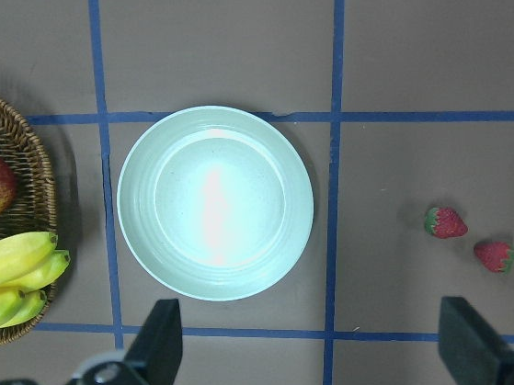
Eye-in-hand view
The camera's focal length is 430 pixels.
Is the plate at x=215, y=201 on the gripper's line, within 4 cm?
(a) Yes (b) No
Answer: b
